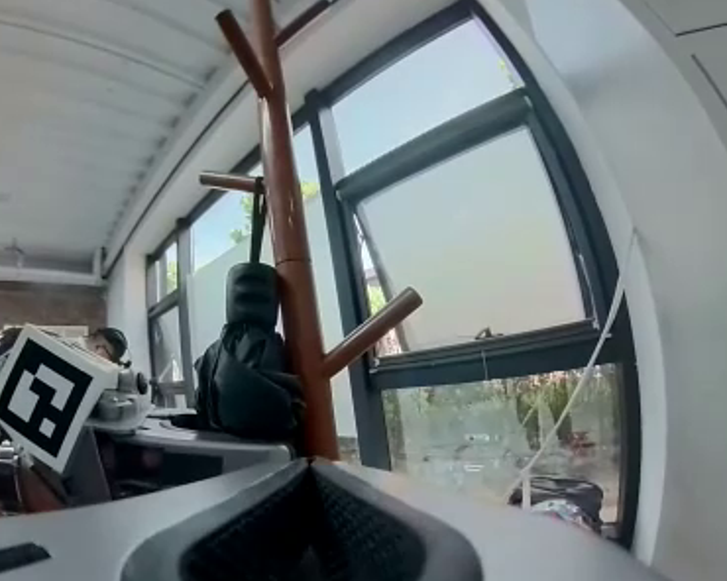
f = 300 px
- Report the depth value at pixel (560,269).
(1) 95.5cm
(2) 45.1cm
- (1)
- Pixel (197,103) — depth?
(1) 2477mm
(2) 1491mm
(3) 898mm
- (2)
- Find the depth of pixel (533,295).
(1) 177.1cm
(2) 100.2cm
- (2)
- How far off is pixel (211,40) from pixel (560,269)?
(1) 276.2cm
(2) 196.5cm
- (2)
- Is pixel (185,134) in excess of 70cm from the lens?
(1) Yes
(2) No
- (1)
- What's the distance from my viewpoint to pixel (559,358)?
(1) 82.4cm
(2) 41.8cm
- (1)
